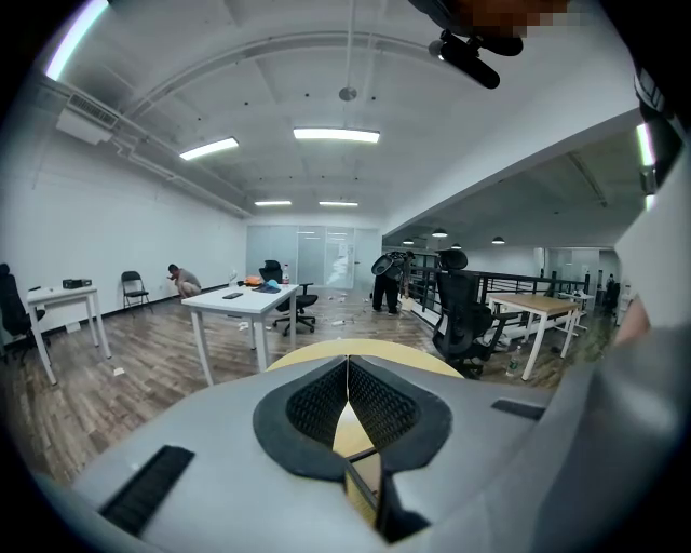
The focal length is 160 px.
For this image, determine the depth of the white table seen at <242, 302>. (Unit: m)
Around 0.92m.
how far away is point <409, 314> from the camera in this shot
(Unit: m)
Around 3.33m.
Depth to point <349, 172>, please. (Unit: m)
Around 4.46m.
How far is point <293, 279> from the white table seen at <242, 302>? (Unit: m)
Around 5.50m.
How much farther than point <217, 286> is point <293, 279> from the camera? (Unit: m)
Around 1.53m.
